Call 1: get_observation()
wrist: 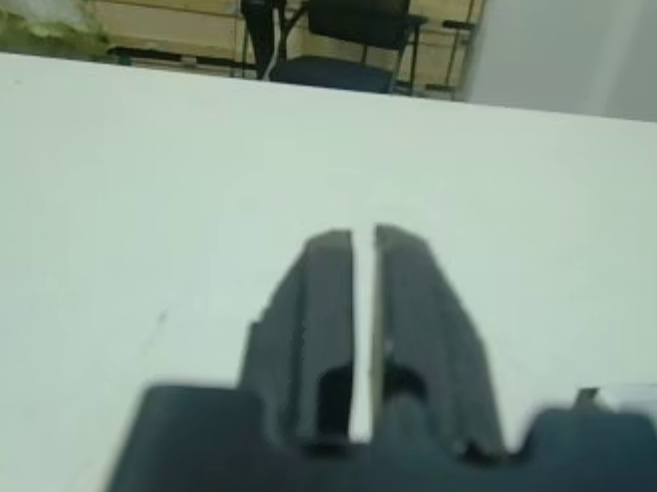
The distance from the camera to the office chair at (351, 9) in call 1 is 243.2 cm.
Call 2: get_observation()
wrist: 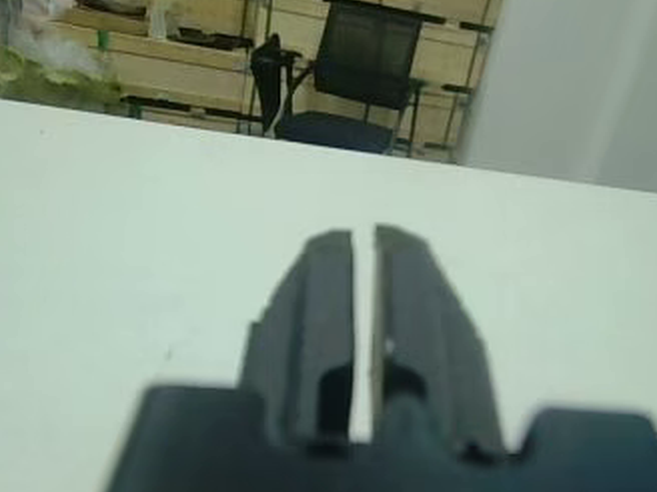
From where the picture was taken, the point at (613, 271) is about 36.5 cm away.
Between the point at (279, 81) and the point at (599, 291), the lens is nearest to the point at (599, 291).
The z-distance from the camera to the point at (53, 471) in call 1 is 17.4 cm.
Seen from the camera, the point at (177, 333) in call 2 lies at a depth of 23.4 cm.
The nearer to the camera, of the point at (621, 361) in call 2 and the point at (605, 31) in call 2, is the point at (621, 361) in call 2.
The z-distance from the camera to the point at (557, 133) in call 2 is 257.6 cm.
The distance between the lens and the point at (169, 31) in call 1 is 274.5 cm.
